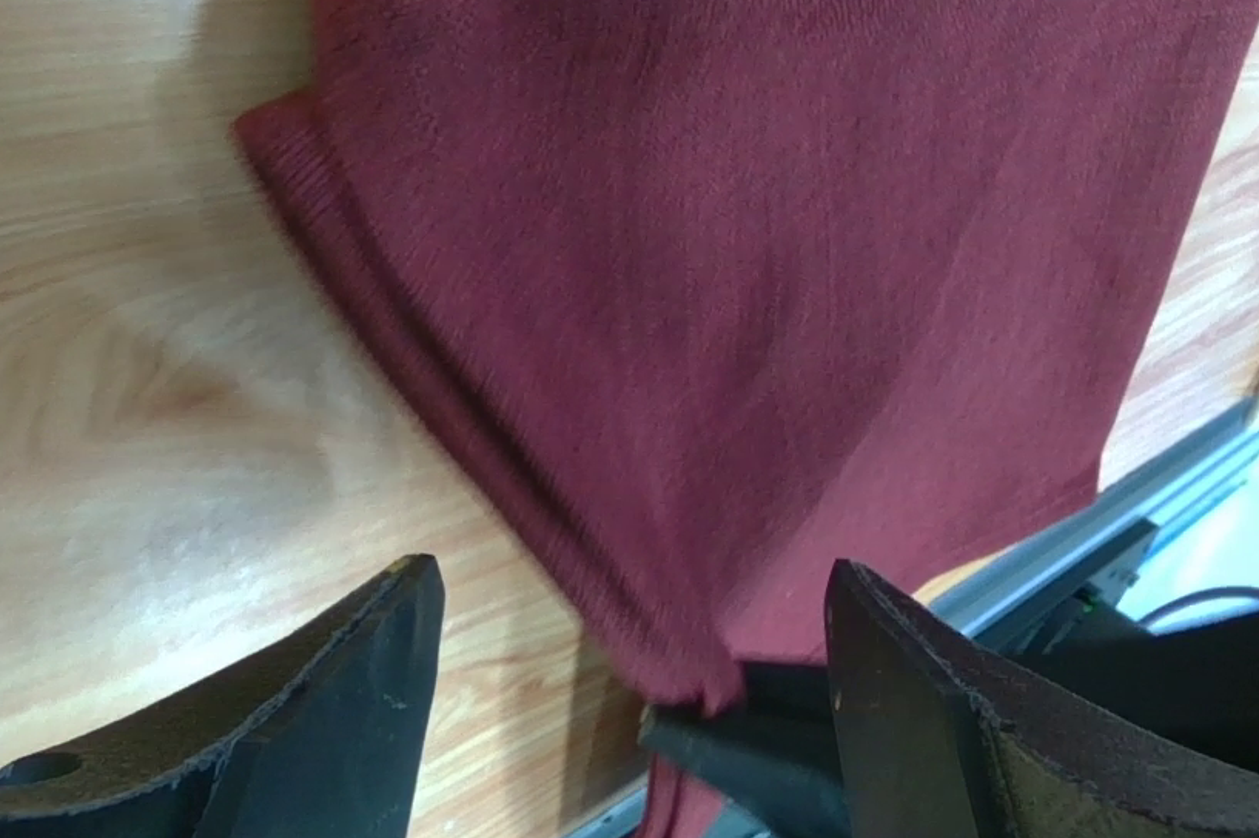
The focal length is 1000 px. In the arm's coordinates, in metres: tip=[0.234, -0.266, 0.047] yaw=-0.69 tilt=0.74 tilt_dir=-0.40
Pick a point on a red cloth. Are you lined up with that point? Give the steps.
Red cloth: at (728, 165)
Going straight down, the gripper lands at: (500, 471)
Offset right in the image ≈ 0.052 m
Offset up in the image ≈ 0.039 m
Image right, in the arm's axes = (cos(yaw), sin(yaw)) = (cos(-0.69), sin(-0.69)) = (0.771, -0.637)
Image up, in the arm's axes = (-sin(yaw), cos(yaw)) = (0.637, 0.771)
Move = offset right * image right + offset up * image up = 0.052 * (0.771, -0.637) + 0.039 * (0.637, 0.771) = (0.065, -0.003) m
New position = tip + move = (0.234, -0.266) + (0.065, -0.003) = (0.299, -0.269) m
Distance to move = sqrt(0.065^2 + (-0.003)^2) = 0.065 m
Lined up (within 0.02 m)? 0.065 >= 0.02, so no
